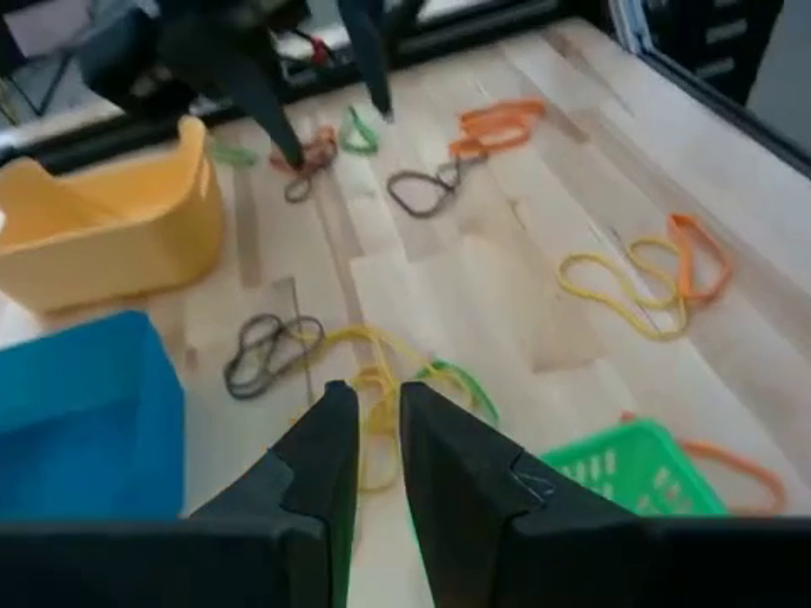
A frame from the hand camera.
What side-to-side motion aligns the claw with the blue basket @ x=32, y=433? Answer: My estimate is 21.7 centimetres left.
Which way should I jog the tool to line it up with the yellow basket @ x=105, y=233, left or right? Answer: Easy: left.
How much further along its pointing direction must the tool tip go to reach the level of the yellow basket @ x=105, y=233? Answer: That'd be 28.6 centimetres.
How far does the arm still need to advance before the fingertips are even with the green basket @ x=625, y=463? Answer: Close to 10.0 centimetres.
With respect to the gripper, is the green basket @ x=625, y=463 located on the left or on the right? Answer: I'd say right.
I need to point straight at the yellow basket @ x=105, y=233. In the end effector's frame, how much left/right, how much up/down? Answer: You'd move 17.0 centimetres left and 2.7 centimetres down.
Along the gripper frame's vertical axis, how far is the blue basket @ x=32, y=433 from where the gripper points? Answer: You'd move 15.5 centimetres down.
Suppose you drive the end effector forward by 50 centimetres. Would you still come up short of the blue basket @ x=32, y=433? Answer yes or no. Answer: No
